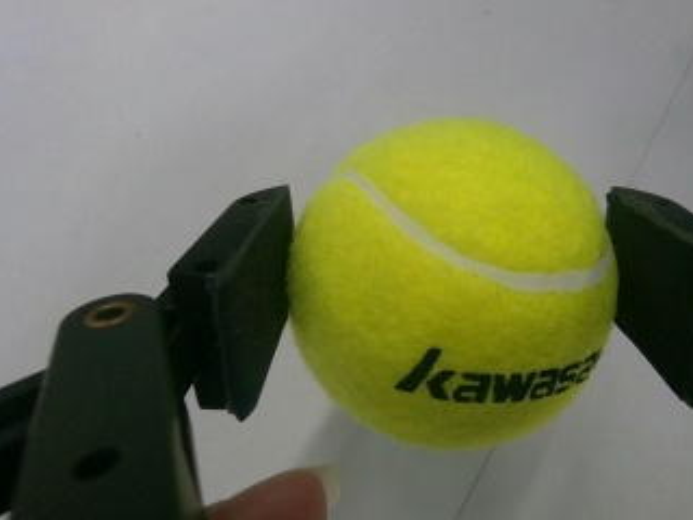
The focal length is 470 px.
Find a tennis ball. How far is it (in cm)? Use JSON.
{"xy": [451, 284], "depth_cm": 6.4}
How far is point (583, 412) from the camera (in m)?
0.168
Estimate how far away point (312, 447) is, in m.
0.153
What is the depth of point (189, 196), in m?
0.188
